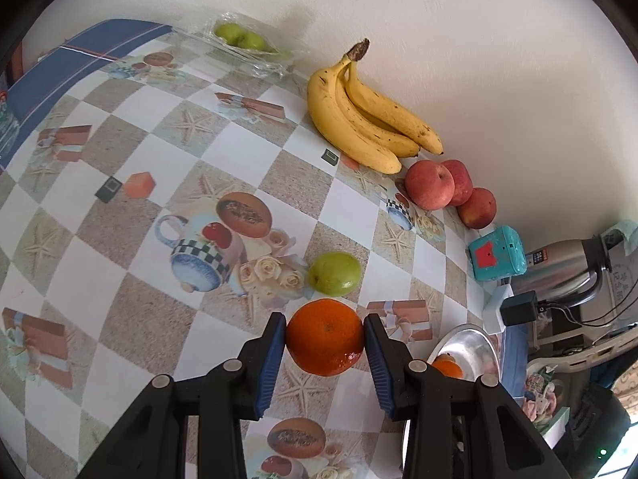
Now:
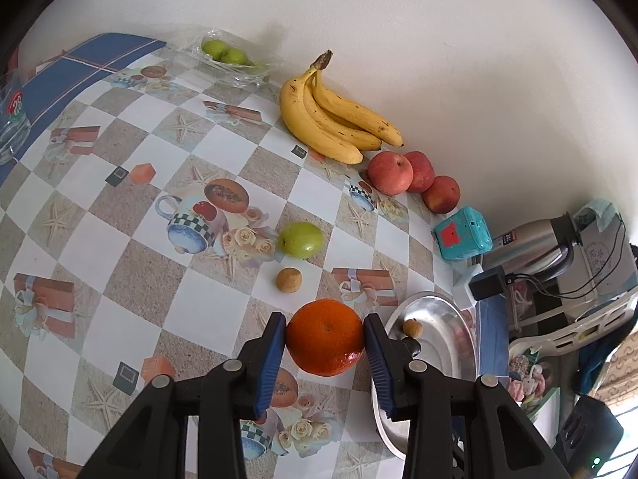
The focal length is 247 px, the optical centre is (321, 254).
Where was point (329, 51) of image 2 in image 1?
[366, 41]
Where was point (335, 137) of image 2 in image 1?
[371, 141]
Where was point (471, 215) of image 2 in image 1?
[510, 236]
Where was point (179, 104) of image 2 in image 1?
[186, 97]
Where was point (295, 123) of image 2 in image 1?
[325, 122]
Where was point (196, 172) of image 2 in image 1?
[206, 183]
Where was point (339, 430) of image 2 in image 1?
[364, 472]
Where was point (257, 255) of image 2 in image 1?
[282, 292]
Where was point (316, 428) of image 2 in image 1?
[341, 473]
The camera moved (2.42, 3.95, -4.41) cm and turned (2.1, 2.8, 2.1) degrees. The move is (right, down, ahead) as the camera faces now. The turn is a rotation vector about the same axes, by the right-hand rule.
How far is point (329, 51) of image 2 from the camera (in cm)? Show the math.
Match in image 1: (366, 41)
Lens distortion: too large to triangulate
Estimated depth ~ 27.6 cm
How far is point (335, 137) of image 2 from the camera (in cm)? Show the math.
Match in image 1: (371, 141)
Lens distortion: too large to triangulate
Estimated depth ~ 33.4 cm
